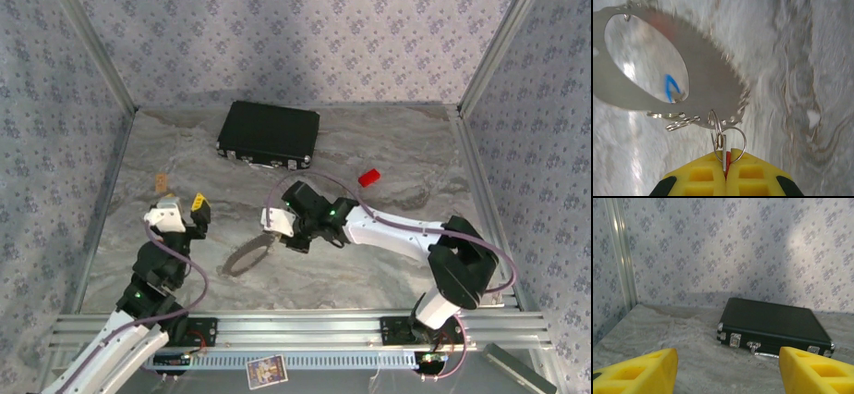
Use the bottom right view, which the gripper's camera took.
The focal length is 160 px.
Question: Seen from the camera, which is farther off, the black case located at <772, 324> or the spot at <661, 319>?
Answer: The spot at <661, 319>.

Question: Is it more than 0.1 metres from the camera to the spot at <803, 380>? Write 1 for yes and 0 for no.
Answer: 0

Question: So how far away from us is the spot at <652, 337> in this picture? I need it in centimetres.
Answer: 46.2 centimetres.

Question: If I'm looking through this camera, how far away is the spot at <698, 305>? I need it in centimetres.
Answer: 67.3 centimetres.

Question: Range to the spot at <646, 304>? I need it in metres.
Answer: 0.632 metres.

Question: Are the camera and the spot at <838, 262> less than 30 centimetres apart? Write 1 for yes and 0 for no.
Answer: 0

